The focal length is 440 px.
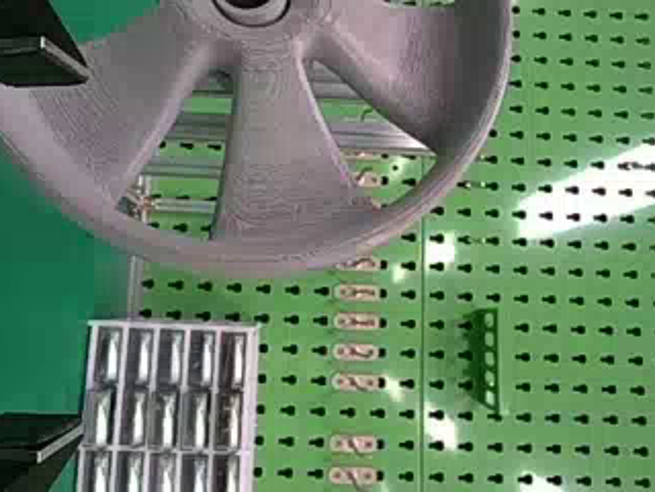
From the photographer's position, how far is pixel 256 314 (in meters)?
0.75

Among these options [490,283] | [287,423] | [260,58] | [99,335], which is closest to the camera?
[260,58]

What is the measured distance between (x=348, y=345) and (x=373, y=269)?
0.447 ft

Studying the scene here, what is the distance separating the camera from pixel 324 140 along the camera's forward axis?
0.761ft

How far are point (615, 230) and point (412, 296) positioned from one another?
389 millimetres

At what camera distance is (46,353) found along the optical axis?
1.601ft

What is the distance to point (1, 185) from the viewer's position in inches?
15.69

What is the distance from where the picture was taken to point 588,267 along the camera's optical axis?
0.81 m

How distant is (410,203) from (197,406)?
465mm

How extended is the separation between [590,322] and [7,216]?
0.88 meters

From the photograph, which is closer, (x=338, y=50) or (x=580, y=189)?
(x=338, y=50)

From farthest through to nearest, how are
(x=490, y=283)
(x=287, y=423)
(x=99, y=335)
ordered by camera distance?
1. (x=490, y=283)
2. (x=287, y=423)
3. (x=99, y=335)

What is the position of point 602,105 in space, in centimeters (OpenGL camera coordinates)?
(51.2, 26.2, -85.3)

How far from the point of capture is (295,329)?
2.447ft

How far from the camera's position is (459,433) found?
750 mm

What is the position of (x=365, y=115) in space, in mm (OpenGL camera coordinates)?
(67, 235, -807)

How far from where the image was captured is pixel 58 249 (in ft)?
1.66

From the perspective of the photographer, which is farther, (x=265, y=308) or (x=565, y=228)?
(x=565, y=228)

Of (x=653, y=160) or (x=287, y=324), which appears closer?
(x=287, y=324)

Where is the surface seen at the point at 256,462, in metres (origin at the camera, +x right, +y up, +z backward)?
(-0.116, -0.353, -0.710)

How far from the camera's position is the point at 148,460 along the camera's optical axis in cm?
56.0

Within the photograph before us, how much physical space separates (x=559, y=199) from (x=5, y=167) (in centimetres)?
83.7

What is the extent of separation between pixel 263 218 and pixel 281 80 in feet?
0.23
